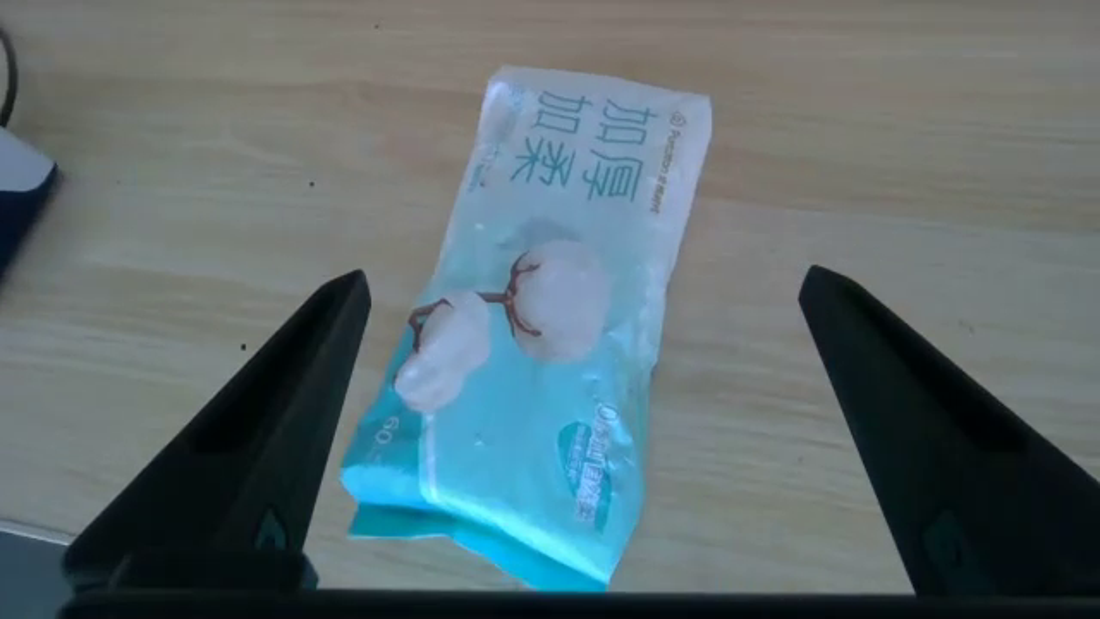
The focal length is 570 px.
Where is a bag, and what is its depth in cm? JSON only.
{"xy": [494, 458], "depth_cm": 19.2}
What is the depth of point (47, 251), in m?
0.34
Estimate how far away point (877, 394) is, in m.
0.10
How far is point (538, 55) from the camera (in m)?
0.35
